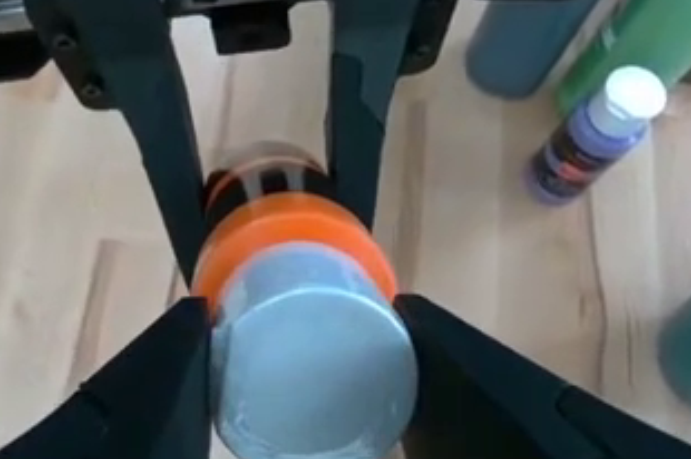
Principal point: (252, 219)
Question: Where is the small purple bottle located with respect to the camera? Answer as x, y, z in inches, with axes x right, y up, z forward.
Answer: (6.5, 1.5, 13.2)

